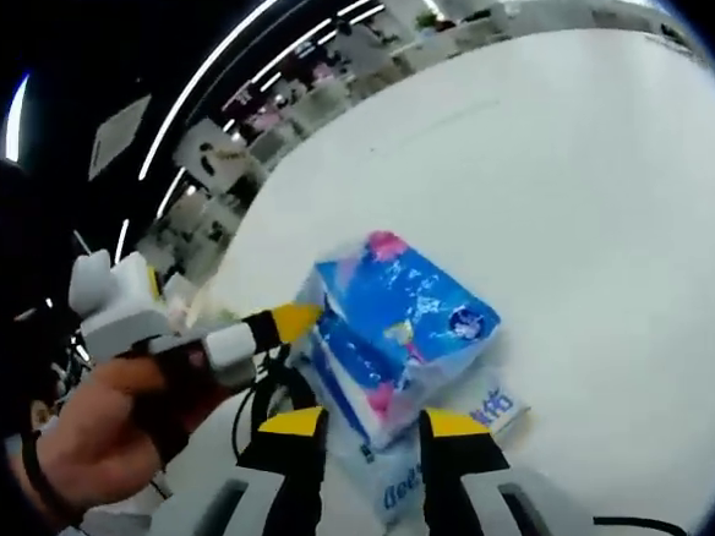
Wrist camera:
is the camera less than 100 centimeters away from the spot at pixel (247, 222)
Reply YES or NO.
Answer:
YES
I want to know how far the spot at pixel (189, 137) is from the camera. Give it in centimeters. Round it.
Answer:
Estimated at 317 centimeters.
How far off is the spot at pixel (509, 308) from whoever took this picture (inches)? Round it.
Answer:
Maybe 6 inches.
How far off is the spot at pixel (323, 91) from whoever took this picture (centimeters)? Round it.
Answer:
Estimated at 216 centimeters.
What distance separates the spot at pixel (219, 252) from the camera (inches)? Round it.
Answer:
151 inches or so.
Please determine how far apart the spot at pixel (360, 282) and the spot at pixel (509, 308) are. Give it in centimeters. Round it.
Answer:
Roughly 11 centimeters.
